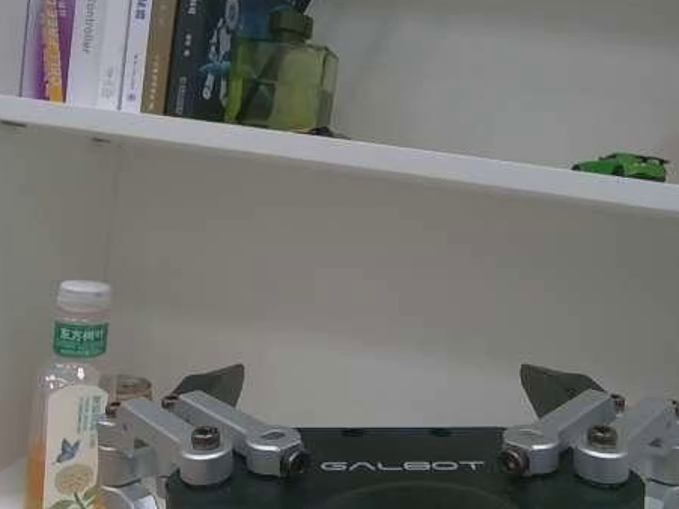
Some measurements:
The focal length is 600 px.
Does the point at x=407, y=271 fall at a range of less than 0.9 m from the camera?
Yep.

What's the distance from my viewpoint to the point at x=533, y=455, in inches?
4.9 in.

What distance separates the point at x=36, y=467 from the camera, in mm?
473 mm.

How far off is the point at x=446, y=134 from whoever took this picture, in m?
0.633 m.

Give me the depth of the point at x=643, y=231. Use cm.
61.4 cm.

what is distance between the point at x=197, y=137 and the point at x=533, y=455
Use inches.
14.1 in.

